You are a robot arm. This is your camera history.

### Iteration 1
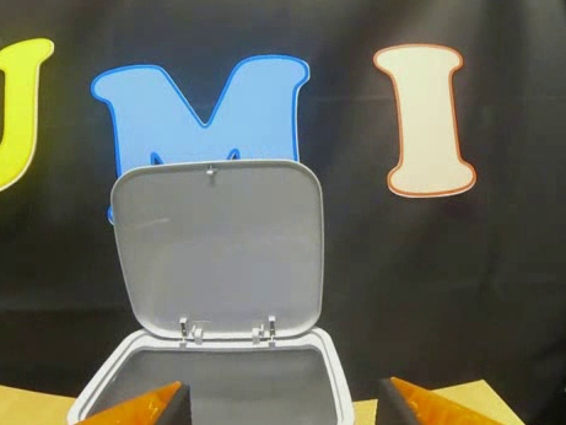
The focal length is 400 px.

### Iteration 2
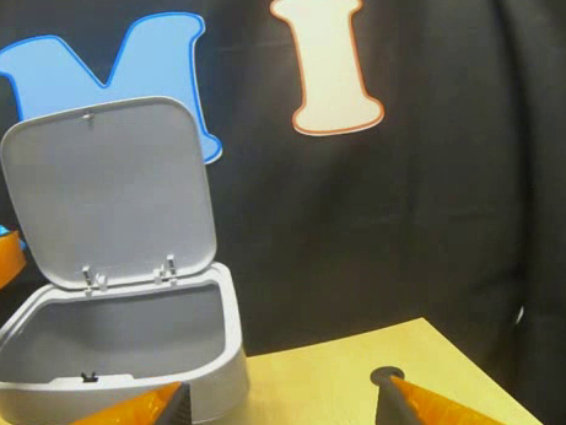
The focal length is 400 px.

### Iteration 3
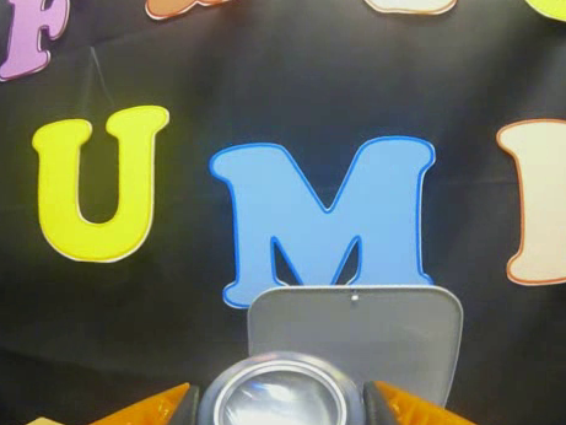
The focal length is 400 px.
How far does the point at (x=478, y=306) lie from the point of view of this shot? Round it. roughly 55 cm
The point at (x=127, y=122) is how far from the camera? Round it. roughly 63 cm
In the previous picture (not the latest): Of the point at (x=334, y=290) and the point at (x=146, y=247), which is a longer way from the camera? the point at (x=334, y=290)
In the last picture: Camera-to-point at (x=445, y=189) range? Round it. roughly 57 cm
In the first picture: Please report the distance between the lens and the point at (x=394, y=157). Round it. roughly 63 cm
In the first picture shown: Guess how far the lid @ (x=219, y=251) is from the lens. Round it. roughly 35 cm
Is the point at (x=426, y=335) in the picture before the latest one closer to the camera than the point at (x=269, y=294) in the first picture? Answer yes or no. no
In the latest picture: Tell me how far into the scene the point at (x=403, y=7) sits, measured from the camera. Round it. roughly 58 cm
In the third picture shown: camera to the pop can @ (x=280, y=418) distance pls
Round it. roughly 12 cm
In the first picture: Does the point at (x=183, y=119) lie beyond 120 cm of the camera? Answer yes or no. no
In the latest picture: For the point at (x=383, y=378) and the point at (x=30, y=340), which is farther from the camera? the point at (x=30, y=340)
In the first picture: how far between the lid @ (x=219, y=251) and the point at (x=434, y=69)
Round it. roughly 53 cm
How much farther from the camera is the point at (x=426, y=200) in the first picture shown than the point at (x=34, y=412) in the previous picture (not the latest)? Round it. 44 cm
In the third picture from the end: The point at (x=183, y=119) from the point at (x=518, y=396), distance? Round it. roughly 91 cm
